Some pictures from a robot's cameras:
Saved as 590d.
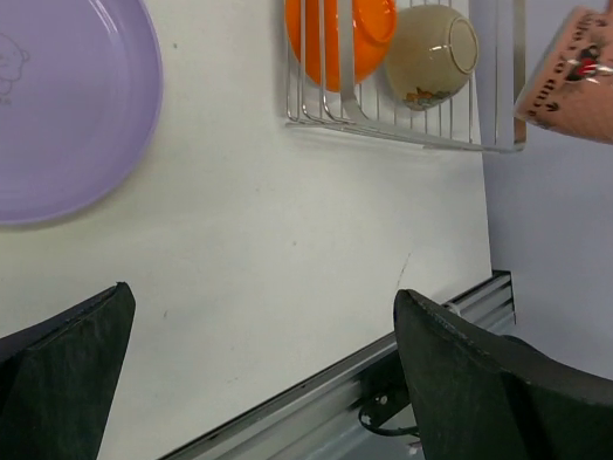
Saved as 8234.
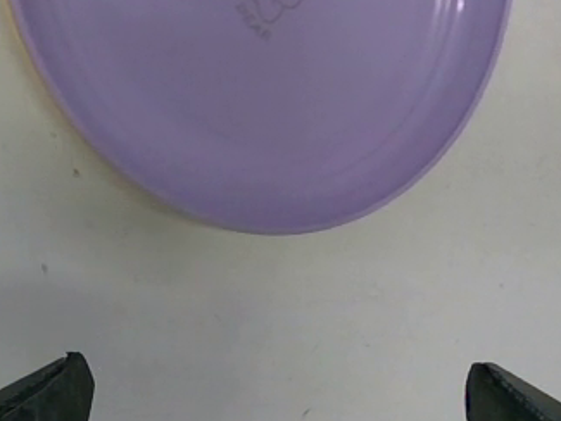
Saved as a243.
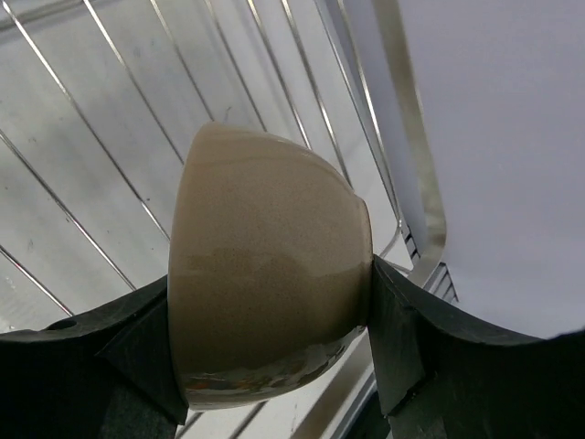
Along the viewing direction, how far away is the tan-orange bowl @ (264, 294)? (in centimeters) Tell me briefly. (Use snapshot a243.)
Roughly 10.2 centimetres from the viewpoint.
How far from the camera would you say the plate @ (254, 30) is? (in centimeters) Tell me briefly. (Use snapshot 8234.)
Roughly 27.6 centimetres.
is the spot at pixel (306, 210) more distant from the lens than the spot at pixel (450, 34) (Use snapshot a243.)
no
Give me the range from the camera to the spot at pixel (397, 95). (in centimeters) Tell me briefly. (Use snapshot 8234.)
It's about 30.2 centimetres away.
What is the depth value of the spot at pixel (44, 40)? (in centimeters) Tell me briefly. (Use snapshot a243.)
Approximately 17.0 centimetres.
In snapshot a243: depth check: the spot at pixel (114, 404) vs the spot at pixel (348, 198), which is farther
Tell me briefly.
The spot at pixel (348, 198) is more distant.
